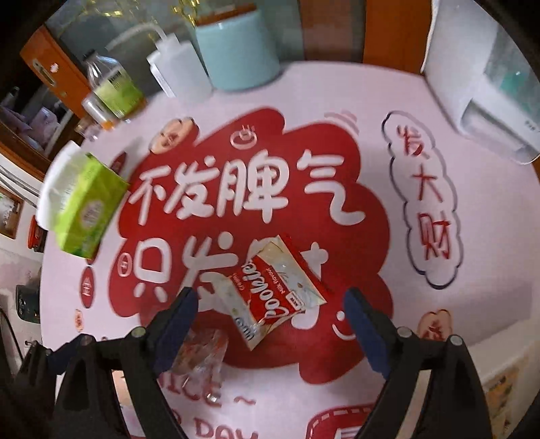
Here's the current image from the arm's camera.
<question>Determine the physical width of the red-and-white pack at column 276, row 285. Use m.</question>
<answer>0.074</answer>
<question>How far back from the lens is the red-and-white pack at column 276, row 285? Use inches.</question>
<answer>6.1</answer>
